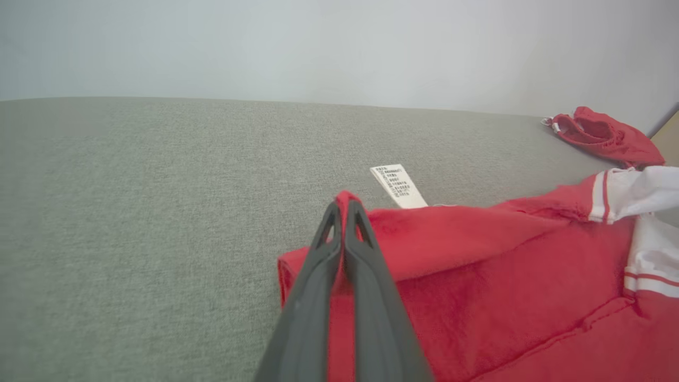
[request] Which object, pixel (93, 47) or pixel (69, 304), has more distance to the camera?
[reply] pixel (93, 47)
[request] Which object, pixel (515, 44) or pixel (314, 120), has more distance to the camera?
[reply] pixel (515, 44)
[request] Which object, pixel (116, 145) or pixel (407, 127), has more distance to the camera?
[reply] pixel (407, 127)
[request] Check whether the distance from the camera to pixel (158, 23) is below 10 inches. Yes or no?
[reply] no
[request] Estimate how far pixel (69, 304) lies from pixel (314, 120) in the physical scene.
[reply] 10.7 inches
